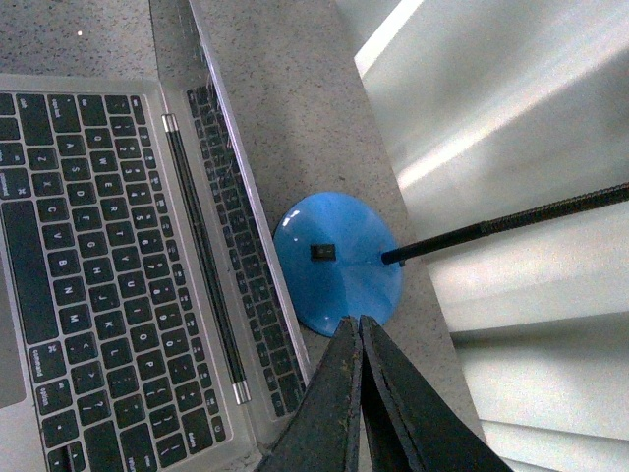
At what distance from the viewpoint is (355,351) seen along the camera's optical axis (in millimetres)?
83

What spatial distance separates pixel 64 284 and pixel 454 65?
40.4 centimetres

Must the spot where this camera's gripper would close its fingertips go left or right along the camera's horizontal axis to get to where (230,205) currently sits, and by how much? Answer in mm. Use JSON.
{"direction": "left", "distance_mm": 42}

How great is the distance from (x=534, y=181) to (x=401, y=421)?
331 millimetres

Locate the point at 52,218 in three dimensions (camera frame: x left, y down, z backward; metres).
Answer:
(0.177, -0.015, -0.262)

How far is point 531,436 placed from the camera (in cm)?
36.1

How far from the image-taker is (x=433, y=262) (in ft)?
1.438

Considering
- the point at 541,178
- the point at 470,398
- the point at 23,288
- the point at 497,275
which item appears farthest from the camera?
the point at 470,398

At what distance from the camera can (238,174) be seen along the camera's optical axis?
126mm

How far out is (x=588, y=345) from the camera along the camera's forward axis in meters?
0.322

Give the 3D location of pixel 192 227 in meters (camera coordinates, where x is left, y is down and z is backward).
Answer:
(0.097, -0.010, -0.308)

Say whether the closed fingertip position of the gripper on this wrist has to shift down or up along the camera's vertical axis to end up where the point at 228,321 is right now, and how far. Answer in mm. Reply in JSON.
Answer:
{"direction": "down", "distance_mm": 39}

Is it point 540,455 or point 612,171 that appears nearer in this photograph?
point 612,171

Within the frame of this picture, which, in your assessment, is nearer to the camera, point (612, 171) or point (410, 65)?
point (612, 171)

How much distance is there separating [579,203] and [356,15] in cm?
37.8

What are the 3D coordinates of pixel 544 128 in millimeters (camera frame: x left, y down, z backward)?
(-181, -89, -306)

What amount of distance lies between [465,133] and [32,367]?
38.3 cm

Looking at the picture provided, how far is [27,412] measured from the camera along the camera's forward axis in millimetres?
227

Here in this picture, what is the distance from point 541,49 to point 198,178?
321mm

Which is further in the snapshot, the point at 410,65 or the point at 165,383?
the point at 410,65

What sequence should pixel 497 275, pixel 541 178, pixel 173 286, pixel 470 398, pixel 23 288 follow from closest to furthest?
1. pixel 23 288
2. pixel 173 286
3. pixel 541 178
4. pixel 497 275
5. pixel 470 398

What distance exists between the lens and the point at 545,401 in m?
0.341

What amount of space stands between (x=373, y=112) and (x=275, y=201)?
0.684ft

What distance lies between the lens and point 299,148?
0.395m

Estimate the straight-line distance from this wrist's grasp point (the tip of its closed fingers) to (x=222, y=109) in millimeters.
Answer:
86

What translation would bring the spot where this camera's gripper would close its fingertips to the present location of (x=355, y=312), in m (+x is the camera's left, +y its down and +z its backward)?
(-0.028, 0.041, -0.248)

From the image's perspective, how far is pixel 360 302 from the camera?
35.1 centimetres
